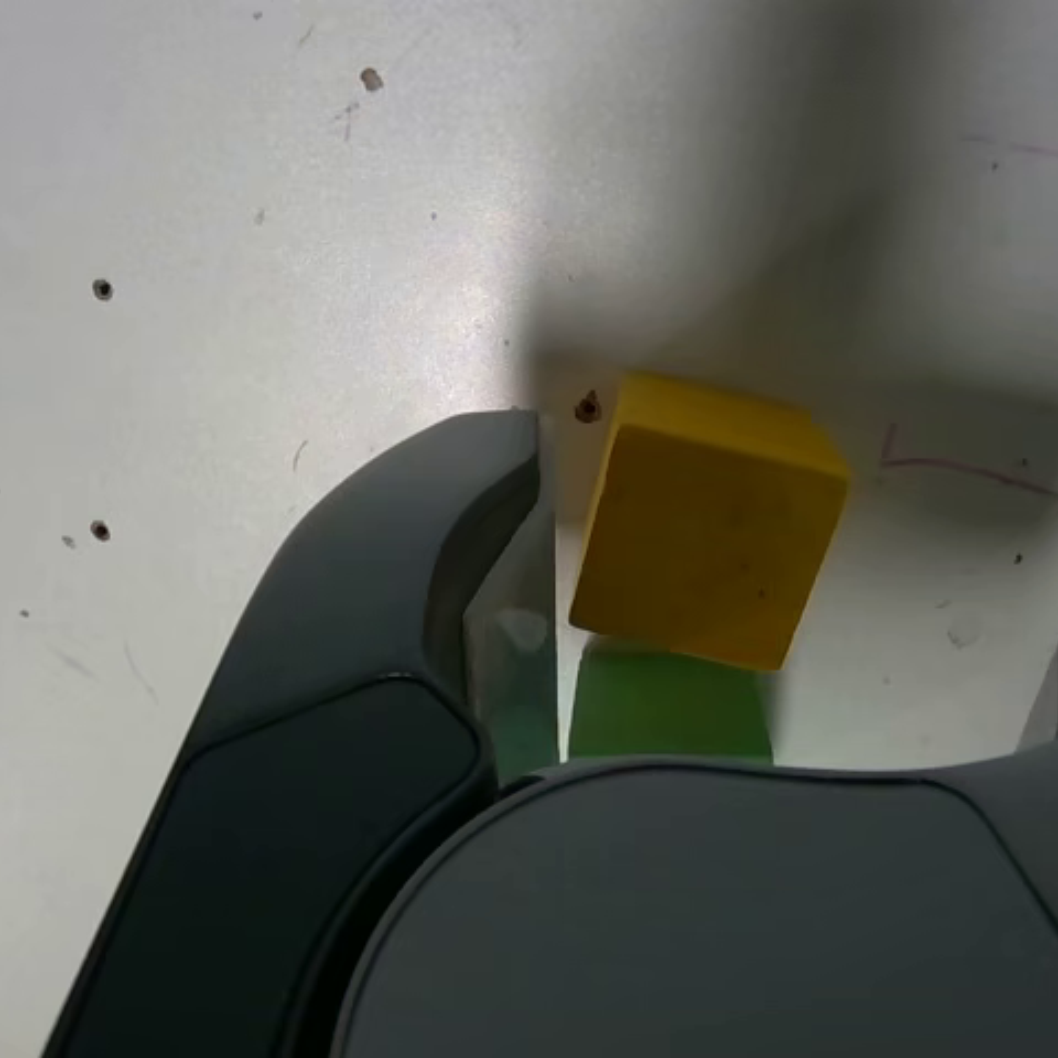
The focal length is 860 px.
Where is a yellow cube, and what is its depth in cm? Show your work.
Pixel: (721, 486)
Opposite edges: (596, 495), (826, 550)
Apparent size = √((826 - 596)² + (550 - 495)²) = 236 px
True size ≈ 4.1 cm
Distance from the camera = focal length · true size / apparent size = 860 · 4.1 / 236 = 14.9 cm
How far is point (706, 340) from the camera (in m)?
0.175
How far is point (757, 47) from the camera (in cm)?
15.4
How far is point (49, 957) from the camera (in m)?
0.273
